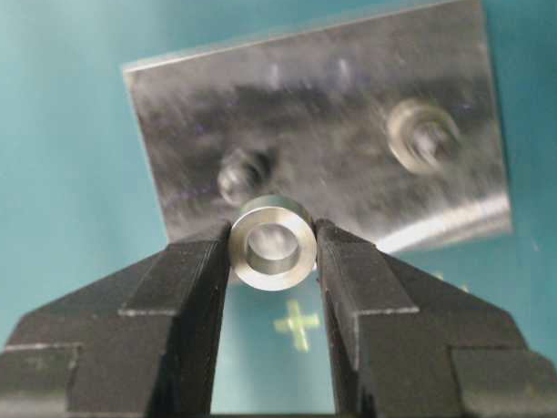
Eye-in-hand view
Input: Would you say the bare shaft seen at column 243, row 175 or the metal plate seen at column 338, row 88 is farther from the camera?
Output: the metal plate
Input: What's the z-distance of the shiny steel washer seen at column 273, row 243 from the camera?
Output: approximately 25.8 cm
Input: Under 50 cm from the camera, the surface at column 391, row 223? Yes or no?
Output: yes
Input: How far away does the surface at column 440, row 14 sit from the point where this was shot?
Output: approximately 23.5 cm
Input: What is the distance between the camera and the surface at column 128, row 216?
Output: approximately 28.3 cm
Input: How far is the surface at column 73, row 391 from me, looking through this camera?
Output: approximately 7.8 cm
